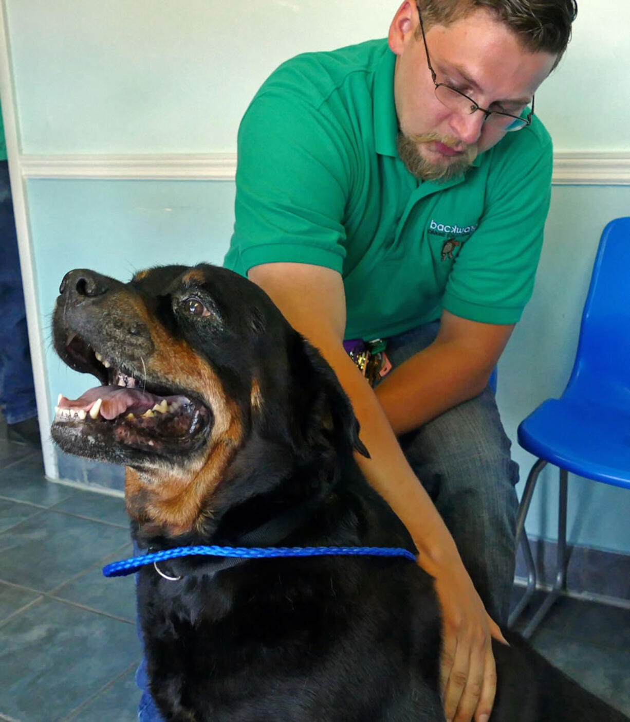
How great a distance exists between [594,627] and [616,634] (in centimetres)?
6

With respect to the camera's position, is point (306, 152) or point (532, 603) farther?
point (532, 603)

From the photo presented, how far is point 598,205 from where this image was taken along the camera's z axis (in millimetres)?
2150

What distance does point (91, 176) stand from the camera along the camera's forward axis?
2803 mm

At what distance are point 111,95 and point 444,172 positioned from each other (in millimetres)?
1629

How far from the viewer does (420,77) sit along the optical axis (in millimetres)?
1459

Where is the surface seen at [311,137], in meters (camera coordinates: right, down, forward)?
(-0.01, -0.45, 1.49)

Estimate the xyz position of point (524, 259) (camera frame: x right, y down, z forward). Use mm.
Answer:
(486, -235, 1726)

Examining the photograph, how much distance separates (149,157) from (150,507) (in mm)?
1723

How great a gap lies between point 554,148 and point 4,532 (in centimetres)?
227

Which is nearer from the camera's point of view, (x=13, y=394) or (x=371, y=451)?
(x=371, y=451)

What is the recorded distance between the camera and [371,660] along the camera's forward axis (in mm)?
1089

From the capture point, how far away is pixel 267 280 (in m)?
1.45

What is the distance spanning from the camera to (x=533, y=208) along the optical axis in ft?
5.59

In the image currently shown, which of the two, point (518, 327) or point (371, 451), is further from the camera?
point (518, 327)

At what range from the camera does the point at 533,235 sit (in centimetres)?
172

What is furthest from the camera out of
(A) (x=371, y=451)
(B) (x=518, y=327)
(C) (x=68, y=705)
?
(B) (x=518, y=327)

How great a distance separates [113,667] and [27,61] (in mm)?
2196

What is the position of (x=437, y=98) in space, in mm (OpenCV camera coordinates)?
(238, -510, 1451)

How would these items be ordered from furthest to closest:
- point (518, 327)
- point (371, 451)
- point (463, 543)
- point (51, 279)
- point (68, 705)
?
point (51, 279) > point (518, 327) > point (68, 705) > point (463, 543) > point (371, 451)

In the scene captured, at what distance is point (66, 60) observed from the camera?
275 centimetres

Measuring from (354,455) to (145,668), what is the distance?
49 cm

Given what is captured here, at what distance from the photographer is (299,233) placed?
1.43 meters
